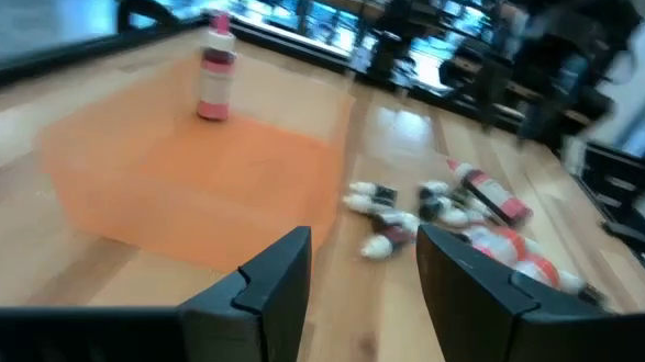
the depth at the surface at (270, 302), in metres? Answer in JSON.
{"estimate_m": 0.06}
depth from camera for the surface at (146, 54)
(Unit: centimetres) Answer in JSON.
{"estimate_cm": 52}
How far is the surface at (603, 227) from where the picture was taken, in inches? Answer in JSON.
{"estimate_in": 18}
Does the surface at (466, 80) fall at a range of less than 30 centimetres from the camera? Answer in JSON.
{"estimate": false}
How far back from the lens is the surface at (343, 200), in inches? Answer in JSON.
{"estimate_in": 13}
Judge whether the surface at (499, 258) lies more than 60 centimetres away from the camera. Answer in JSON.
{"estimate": false}
